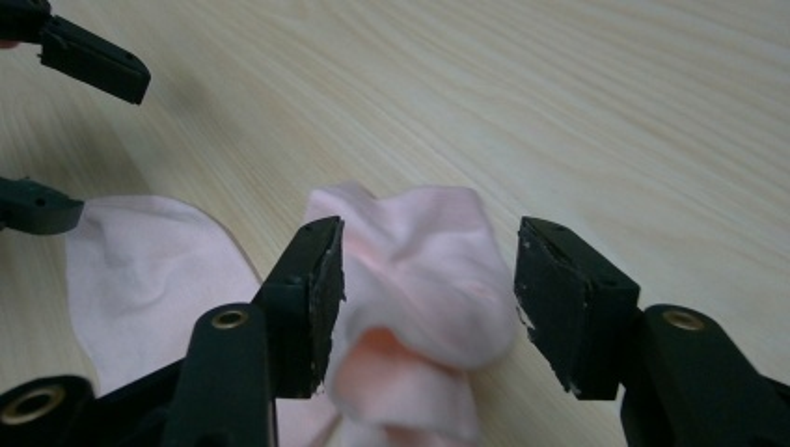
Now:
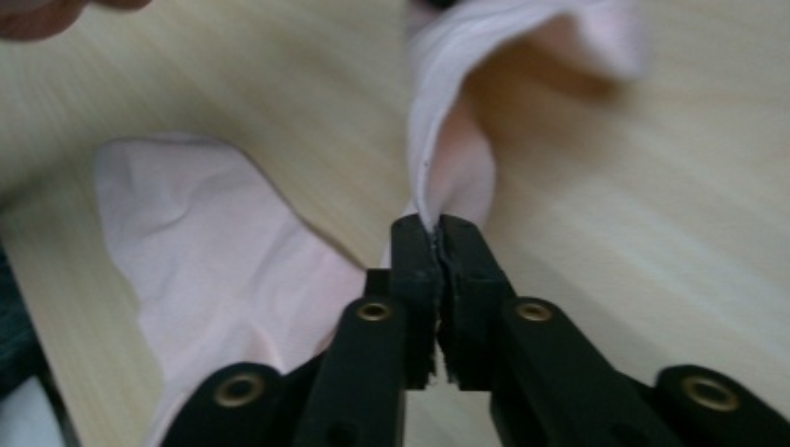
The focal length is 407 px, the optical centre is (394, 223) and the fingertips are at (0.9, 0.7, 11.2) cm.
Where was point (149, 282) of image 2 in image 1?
[114, 367]
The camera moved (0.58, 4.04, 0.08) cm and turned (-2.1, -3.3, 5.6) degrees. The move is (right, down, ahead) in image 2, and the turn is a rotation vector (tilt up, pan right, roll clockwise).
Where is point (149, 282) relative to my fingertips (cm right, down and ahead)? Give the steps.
In image 1: (114, 367)
Lens distortion: small
Without the rotation = (114, 367) rotated by (2.1, 3.3, -5.6) degrees = (164, 370)
Parallax in y = 370 - 282 = 88 px
Pixels from centre = 370 - 223 = 147 px
Depth = (focal length * move down - pixels from centre * move ahead) / parallax = (407 * 4.04 - 147 * 0.08) / 88 = (1644.28 - 11.76) / 88 = 1632.52 / 88 = 18.6 cm
Right of the camera = (x - centre x) * depth / focal length = (149 - 394) * 18.6 / 407 = -11.2 cm
Down from the camera = (y - centre y) * depth / focal length = (282 - 223) * 18.6 / 407 = 2.7 cm
Offset = (right, down, depth) - fingertips = (-11.2, 2.7, 18.6) - (0.9, 0.7, 11.2) = (-12.1, 2.0, 7.4) cm
Between the fingers? no
